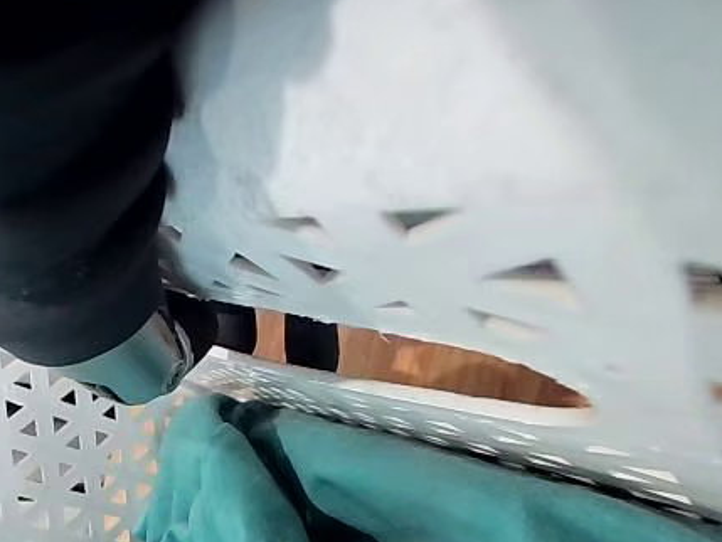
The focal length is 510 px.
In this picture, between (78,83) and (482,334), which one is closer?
(78,83)

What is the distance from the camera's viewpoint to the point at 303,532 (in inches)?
5.12

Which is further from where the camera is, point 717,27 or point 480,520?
point 480,520

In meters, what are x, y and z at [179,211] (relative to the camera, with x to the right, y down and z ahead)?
(-0.027, -0.009, 0.072)

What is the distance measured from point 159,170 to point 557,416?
0.07 meters

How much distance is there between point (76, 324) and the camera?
0.07 metres

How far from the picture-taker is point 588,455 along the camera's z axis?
0.10 metres

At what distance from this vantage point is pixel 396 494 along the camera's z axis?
12.7 cm

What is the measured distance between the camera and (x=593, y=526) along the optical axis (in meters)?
0.11

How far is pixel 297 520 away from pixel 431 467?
0.04m

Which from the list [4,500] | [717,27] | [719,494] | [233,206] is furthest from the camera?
[4,500]

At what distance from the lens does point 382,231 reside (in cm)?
6.1

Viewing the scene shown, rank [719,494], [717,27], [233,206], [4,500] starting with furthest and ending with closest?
[4,500], [719,494], [233,206], [717,27]

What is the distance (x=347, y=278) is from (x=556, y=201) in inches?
1.24

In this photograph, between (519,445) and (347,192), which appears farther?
(519,445)

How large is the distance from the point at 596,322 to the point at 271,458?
115 mm

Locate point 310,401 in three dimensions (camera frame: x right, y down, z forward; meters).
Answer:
(-0.014, 0.037, 0.142)

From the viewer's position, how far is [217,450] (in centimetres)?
15.0

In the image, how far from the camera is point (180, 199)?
0.231 feet

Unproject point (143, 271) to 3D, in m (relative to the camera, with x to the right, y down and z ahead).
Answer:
(-0.031, 0.000, 0.069)

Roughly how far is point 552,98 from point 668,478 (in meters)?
0.08

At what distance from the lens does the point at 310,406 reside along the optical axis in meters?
0.15

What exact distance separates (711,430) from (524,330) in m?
0.03
